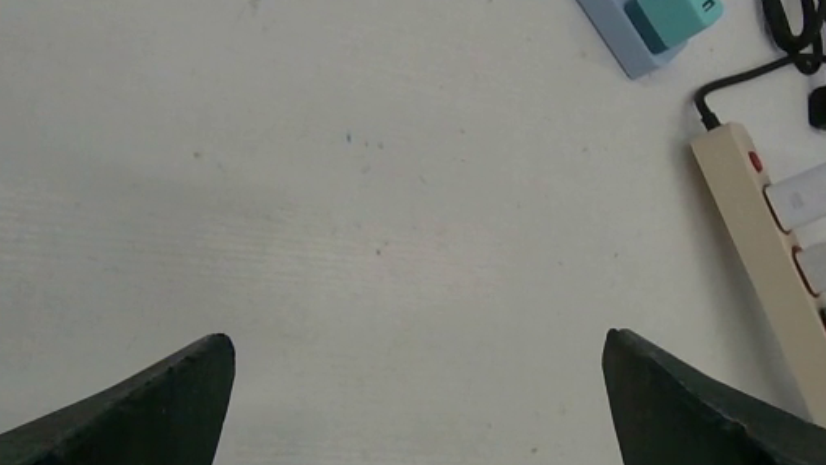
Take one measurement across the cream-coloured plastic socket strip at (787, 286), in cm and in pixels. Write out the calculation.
Physical span: about 2.8 cm
Opposite edges: (760, 299), (802, 280)
Apparent span = sqrt((802 - 760)^2 + (299 - 280)^2) = 46 px
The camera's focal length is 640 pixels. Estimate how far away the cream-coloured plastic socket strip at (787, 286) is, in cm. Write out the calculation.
Depth = focal length * physical span / apparent span = 640 * 2.8 / 46 = 39.0 cm
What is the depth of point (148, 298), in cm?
28.3
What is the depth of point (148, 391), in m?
0.106
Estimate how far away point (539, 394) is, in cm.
36.8
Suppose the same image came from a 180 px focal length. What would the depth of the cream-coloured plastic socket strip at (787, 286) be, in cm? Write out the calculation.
Depth = focal length * physical span / apparent span = 180 * 2.8 / 46 = 11.0 cm
